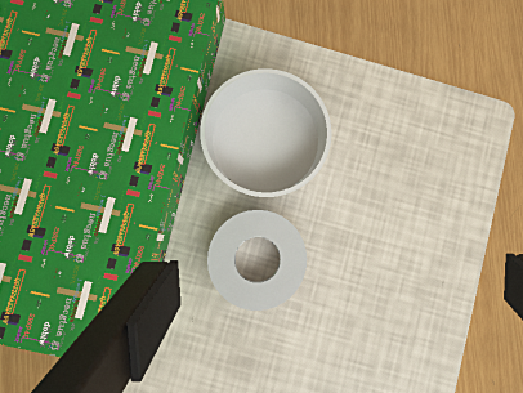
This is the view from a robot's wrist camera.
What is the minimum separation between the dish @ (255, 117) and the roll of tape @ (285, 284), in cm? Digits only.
0.9

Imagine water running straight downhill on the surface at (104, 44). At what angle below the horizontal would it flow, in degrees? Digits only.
0

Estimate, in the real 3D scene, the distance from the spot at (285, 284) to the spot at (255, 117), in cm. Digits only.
12.5

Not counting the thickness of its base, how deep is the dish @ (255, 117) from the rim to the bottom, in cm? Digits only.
2.9

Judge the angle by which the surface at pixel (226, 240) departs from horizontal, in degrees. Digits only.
0

